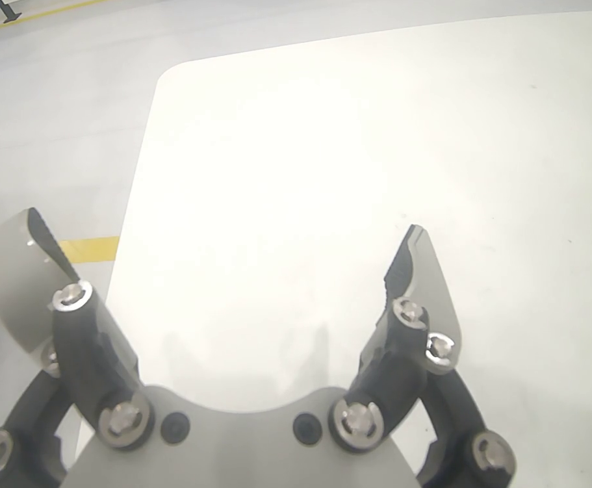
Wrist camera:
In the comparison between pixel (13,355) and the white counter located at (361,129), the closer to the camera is the white counter located at (361,129).
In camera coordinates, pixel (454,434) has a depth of 80 mm.
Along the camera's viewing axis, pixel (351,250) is 312 mm out.
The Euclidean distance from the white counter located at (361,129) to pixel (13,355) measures 1276 mm.
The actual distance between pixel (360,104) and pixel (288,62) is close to 150 mm.
